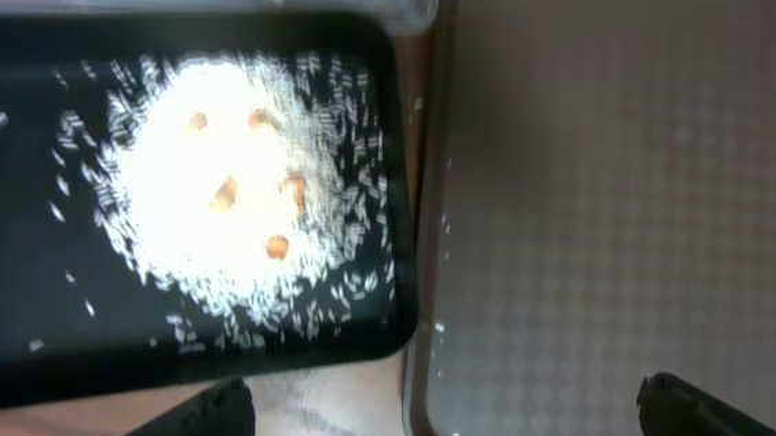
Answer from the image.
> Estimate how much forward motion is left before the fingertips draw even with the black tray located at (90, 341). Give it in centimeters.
12.2 centimeters
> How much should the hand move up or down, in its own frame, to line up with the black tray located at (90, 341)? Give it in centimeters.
8.3 centimeters down
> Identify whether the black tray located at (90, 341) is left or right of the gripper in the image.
left
